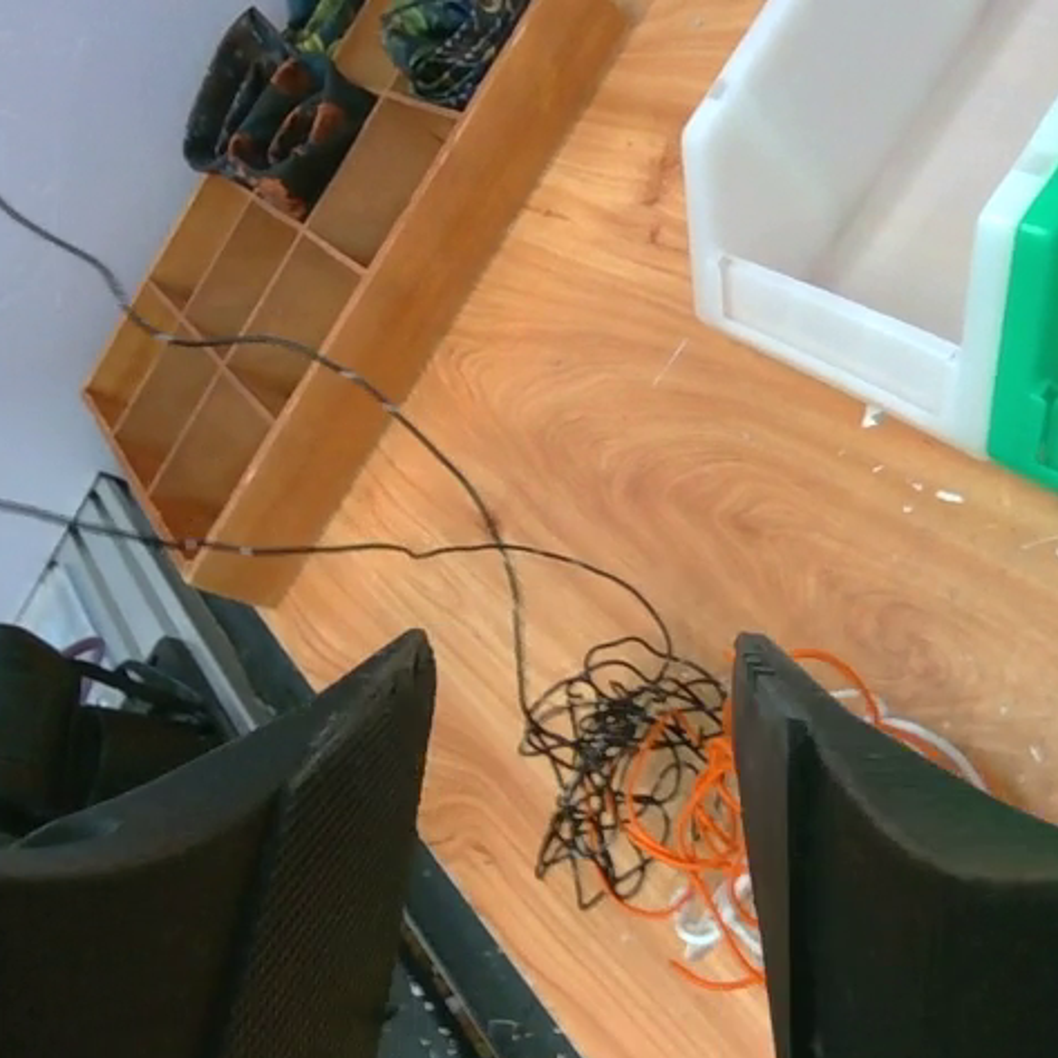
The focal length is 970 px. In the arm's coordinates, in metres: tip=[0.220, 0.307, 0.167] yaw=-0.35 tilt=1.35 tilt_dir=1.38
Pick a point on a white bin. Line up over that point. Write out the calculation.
White bin: at (893, 112)
Going straight down, the gripper lands at: (939, 796)
Offset right in the picture ≈ 0.022 m (measured in the arm's xy plane; from this camera angle, the point appears left of the landing spot)
Offset up in the picture ≈ 0.227 m
Picture right, in the arm's axes = (cos(yaw), sin(yaw)) = (cos(-0.35), sin(-0.35)) = (0.939, -0.343)
Picture up, in the arm's axes = (-sin(yaw), cos(yaw)) = (0.343, 0.939)
Move = offset right * picture right + offset up * picture up = 0.022 * (0.939, -0.343) + 0.227 * (0.343, 0.939) = (0.099, 0.206) m
New position = tip + move = (0.220, 0.307) + (0.099, 0.206) = (0.319, 0.513) m
Length of the move = sqrt(0.099^2 + 0.206^2) = 0.229 m
Lined up already (within 0.02 m)? 0.229 >= 0.02, so no
